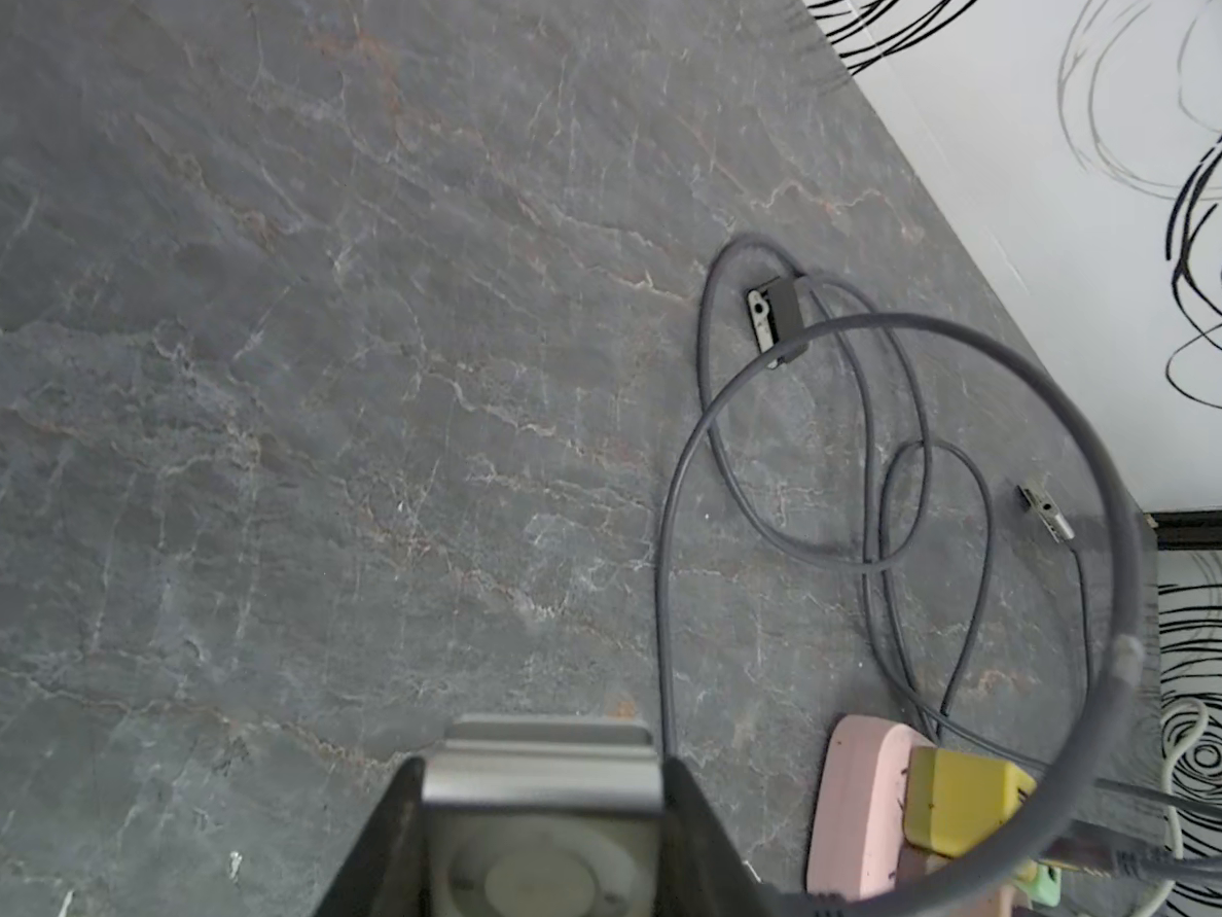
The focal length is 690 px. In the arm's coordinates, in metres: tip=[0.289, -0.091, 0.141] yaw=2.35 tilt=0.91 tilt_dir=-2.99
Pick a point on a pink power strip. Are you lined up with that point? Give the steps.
Pink power strip: at (862, 796)
Where the gripper would land if lowered vertically: (260, 665)
Error right in the picture ≈ 0.265 m
Error up in the picture ≈ -0.072 m
Picture right, in the arm's axes = (cos(yaw), sin(yaw)) = (cos(2.35), sin(2.35)) = (-0.703, 0.711)
Picture up, in the arm's axes = (-sin(yaw), cos(yaw)) = (-0.711, -0.703)
Move = error right * picture right + error up * picture up = 0.265 * (-0.703, 0.711) + (-0.072) * (-0.711, -0.703) = (-0.135, 0.239) m
Target = tip + move = (0.289, -0.091) + (-0.135, 0.239) = (0.154, 0.148) m
Length of the move = sqrt((-0.135)^2 + 0.239^2) = 0.274 m
Lined up (within 0.02 m)? 0.274 >= 0.02, so no
